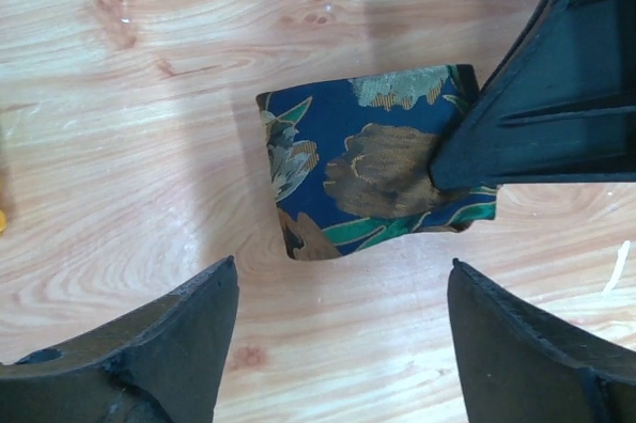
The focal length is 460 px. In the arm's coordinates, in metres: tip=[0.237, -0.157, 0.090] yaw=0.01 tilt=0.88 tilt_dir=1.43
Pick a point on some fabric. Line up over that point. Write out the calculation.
Fabric: at (356, 128)
Where the gripper would land: (330, 260)
Gap right in the picture ≈ 0.009 m
Gap up in the picture ≈ 0.049 m
Picture right, in the arm's axes = (cos(yaw), sin(yaw)) = (cos(0.01), sin(0.01)) = (1.000, 0.010)
Picture up, in the arm's axes = (-sin(yaw), cos(yaw)) = (-0.010, 1.000)
Move = gap right · picture right + gap up · picture up = 0.009 · (1.000, 0.010) + 0.049 · (-0.010, 1.000) = (0.009, 0.049) m
New position = tip + move = (0.237, -0.157) + (0.009, 0.049) = (0.246, -0.108) m
Distance to move = √(0.009² + 0.049²) = 0.050 m
Lined up before moving (within 0.02 m)? 0.050 ≥ 0.02, so no
